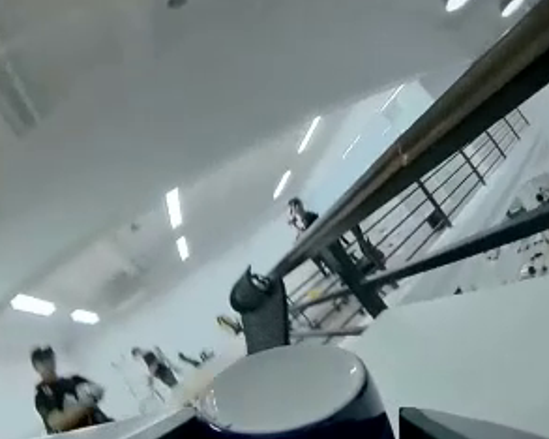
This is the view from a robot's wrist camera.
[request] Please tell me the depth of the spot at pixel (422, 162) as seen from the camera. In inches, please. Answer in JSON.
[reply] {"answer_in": 17.0}
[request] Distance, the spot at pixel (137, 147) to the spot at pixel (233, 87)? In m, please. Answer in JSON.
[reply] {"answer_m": 1.117}
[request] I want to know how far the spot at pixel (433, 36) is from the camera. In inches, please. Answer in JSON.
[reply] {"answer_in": 165.0}
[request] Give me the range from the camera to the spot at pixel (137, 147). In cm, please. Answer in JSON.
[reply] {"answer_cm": 244.4}
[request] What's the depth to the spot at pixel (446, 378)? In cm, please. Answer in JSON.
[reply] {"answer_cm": 24.5}
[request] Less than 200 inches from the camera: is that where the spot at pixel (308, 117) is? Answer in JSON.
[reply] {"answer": true}
